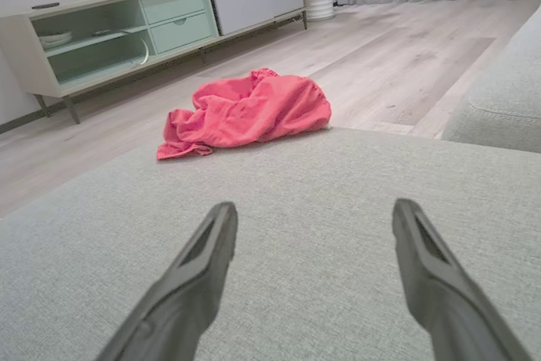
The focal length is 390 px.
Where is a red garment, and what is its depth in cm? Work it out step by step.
Pixel: (264, 106)
Edge pixels: (164, 127), (322, 91)
Span in the image = √((322 - 164)² + (127 - 91)²) = 162 px
Physical span ≈ 20.1 cm
Distance = focal length · physical span / span in the image = 390 · 20.1 / 162 = 48.4 cm
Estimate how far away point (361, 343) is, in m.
0.202
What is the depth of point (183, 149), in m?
0.453
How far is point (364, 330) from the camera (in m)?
0.209
